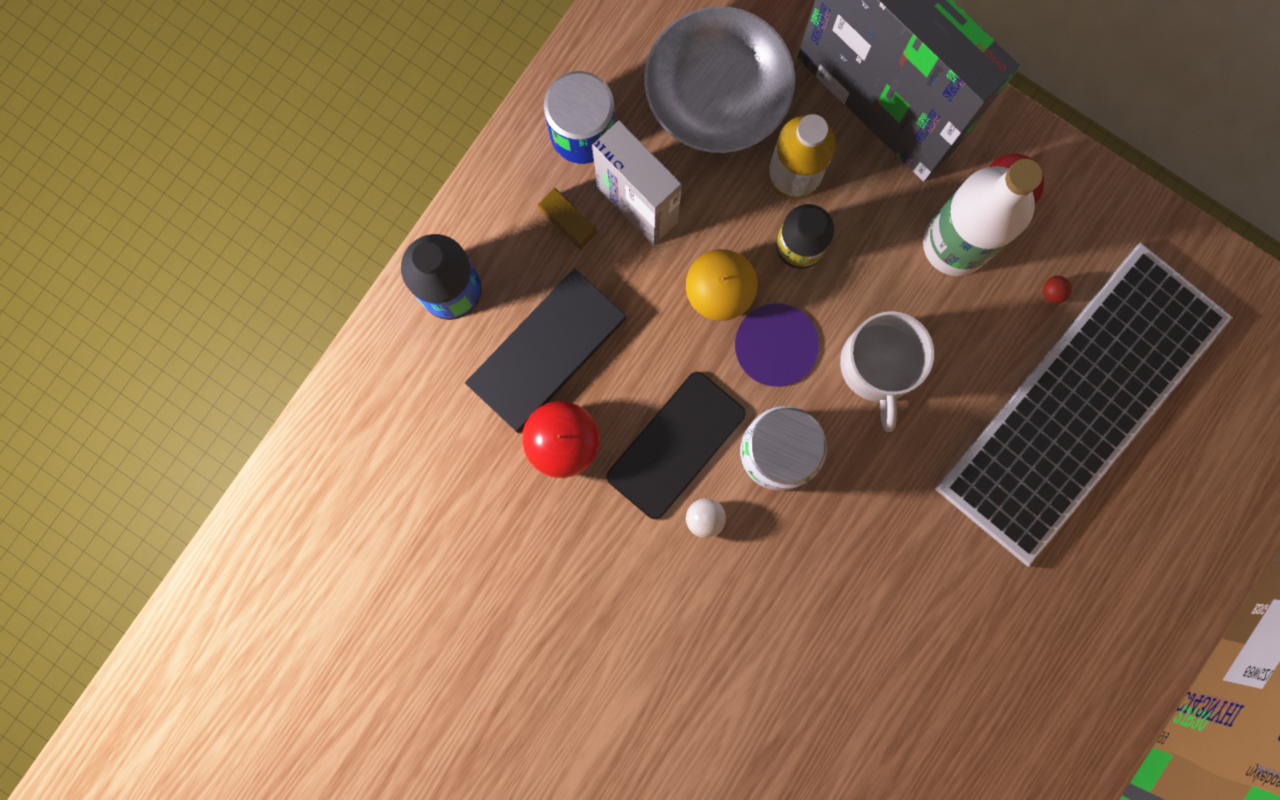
(1) Report the depth value at the bottle near (804, 236). Use centimetres. Leave out the unit.
Solution: 156
(2) Compute the depth of the keyboard near (1083, 404) in camera coordinates. Use centimetres. Leave out the unit.
Solution: 164
(3) What is the distance between the mug near (887, 360) and the keyboard near (1083, 404), measured point to point, in centimetres? Leave out the unit.
Solution: 22
(4) How far into the scene is the mug near (887, 360), counting from the camera, in centimetres? Leave out the unit.
Solution: 165
